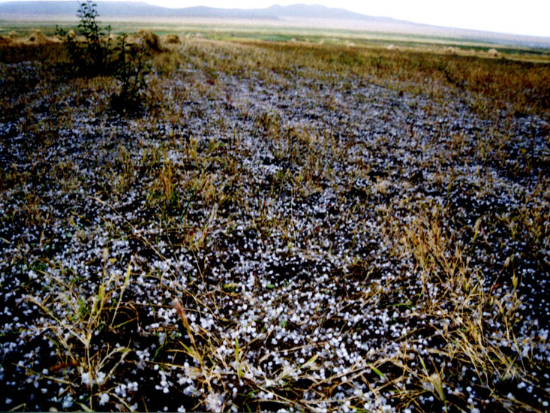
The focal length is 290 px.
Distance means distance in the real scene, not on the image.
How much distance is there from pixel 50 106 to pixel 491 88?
15.8 metres

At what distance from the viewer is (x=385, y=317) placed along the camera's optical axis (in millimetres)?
2904

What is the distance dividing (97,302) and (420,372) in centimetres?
296

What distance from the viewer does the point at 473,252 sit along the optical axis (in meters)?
3.76

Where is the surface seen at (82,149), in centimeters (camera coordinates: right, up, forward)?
(-369, 109, 554)

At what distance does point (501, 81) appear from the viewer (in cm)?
1342

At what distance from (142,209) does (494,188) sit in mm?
5910

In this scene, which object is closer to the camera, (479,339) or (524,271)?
(479,339)

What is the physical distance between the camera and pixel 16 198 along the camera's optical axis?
13.4 ft

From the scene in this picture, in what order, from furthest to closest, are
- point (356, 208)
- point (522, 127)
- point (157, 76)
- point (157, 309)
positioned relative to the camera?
point (157, 76), point (522, 127), point (356, 208), point (157, 309)

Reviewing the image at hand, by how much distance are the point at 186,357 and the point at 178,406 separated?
1.27 feet

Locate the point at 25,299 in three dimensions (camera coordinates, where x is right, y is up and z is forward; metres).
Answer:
(-2.34, -0.87, 2.70)

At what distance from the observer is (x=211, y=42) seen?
22.5m

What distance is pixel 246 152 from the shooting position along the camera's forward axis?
6.08 meters

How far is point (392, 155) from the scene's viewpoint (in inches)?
253

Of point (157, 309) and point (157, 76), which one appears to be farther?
point (157, 76)

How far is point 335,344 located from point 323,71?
47.9 feet

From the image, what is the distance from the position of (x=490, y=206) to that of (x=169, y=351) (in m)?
5.10

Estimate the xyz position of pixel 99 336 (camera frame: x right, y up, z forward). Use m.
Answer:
(-1.50, -1.11, 2.46)

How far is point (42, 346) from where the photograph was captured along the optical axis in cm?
233

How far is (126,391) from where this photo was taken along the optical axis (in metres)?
2.10

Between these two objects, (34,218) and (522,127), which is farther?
(522,127)

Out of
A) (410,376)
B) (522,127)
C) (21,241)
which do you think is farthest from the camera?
(522,127)
